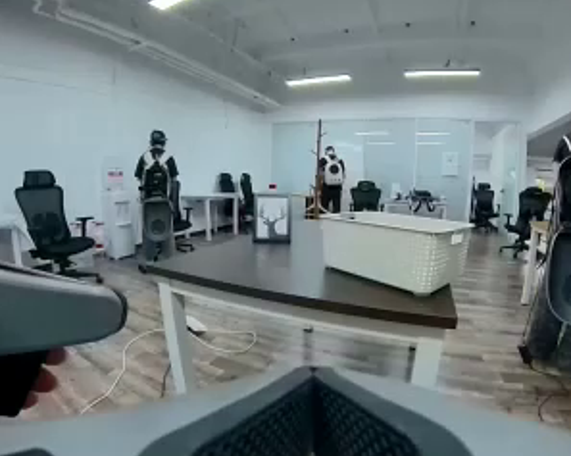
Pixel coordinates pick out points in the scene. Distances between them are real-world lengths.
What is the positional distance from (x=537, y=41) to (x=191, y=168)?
6197mm

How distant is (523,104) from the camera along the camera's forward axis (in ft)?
12.817

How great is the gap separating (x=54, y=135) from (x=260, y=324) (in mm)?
3218

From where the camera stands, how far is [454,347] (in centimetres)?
160.0

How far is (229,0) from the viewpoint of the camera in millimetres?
3758

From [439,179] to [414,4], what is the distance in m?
2.986

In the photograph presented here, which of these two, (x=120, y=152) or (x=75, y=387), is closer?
(x=75, y=387)

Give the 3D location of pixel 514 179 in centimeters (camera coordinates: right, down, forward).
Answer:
(395.8, -85.5, 413.4)

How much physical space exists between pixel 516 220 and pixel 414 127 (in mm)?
2494

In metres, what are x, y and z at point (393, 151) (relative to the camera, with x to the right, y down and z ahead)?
(2.045, -1.490, 5.229)

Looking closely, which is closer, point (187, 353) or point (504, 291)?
point (187, 353)

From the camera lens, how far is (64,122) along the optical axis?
300.1cm

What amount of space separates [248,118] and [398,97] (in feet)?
10.308

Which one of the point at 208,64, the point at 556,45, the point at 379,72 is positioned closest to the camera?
the point at 556,45

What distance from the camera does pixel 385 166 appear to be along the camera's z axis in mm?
5322

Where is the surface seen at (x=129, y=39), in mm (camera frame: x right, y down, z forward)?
(-2027, -2373, 3150)

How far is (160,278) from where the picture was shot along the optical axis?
83.6 cm

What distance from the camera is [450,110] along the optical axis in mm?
4629

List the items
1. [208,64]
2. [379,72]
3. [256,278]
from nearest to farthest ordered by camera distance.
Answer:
[256,278] < [208,64] < [379,72]

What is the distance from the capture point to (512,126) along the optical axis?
408.2cm

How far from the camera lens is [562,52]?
2.592m

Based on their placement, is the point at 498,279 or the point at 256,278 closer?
the point at 256,278

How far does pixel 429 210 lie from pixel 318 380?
454.5 centimetres
